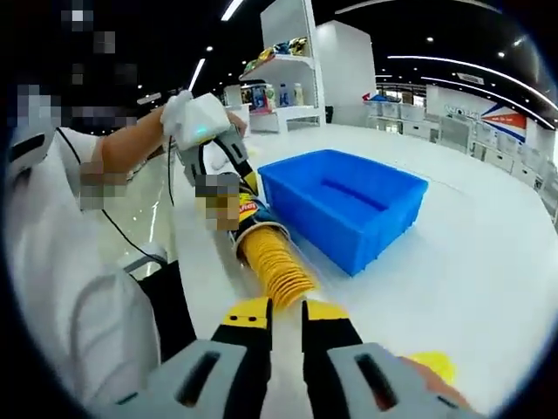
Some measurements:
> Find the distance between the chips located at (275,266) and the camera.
Approx. 14.9 centimeters
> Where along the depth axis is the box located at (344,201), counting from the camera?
Approx. 32.3 centimeters
